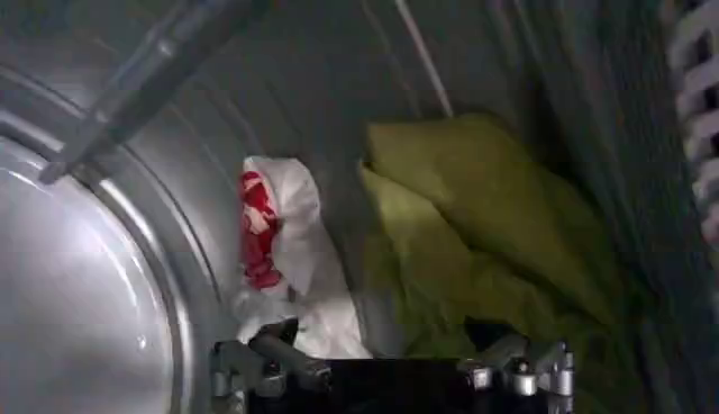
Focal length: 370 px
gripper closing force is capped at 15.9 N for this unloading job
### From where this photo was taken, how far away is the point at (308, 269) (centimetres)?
26.5 cm

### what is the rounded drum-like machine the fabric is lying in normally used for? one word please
laundry

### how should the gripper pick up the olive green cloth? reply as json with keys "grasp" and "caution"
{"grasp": "pinch a raised fold of the fabric and lift slowly", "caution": "avoid scraping the drum wall or snagging the cloth"}

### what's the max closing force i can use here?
15.9 N

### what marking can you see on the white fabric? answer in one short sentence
it has a red patch with some pale shapes in it.

